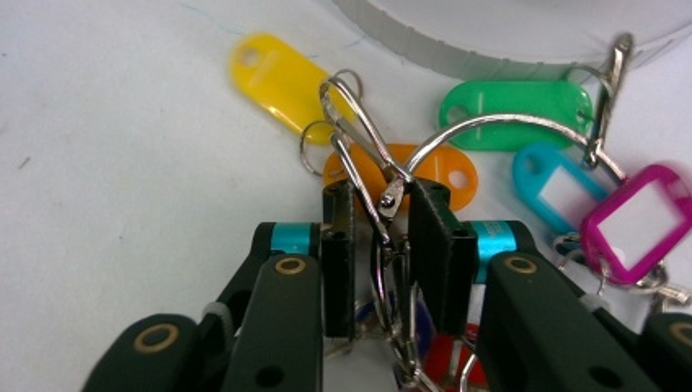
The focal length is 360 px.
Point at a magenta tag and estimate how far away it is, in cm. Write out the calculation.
Position in the image: (637, 224)
Edge pixels: (593, 268), (682, 179)
Apparent size = sqrt((682 - 593)^2 + (268 - 179)^2) = 126 px
True size: about 3.4 cm
Distance from the camera = focal length * true size / apparent size = 360 * 3.4 / 126 = 9.7 cm
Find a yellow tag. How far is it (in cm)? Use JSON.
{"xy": [275, 75], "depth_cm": 11.8}
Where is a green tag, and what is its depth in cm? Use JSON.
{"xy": [554, 100], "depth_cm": 10.7}
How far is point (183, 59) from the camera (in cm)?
12.3
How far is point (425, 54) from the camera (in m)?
0.12
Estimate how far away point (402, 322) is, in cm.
8.7
